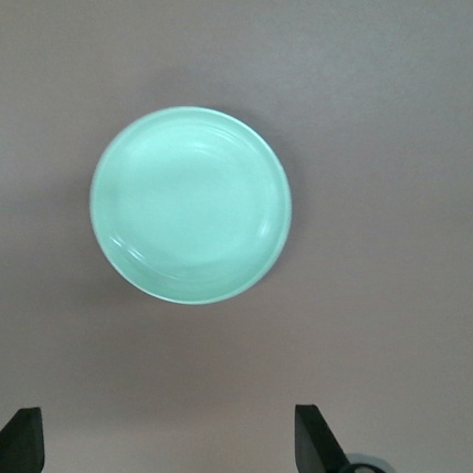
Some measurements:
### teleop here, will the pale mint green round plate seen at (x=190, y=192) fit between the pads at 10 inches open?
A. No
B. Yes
B. Yes

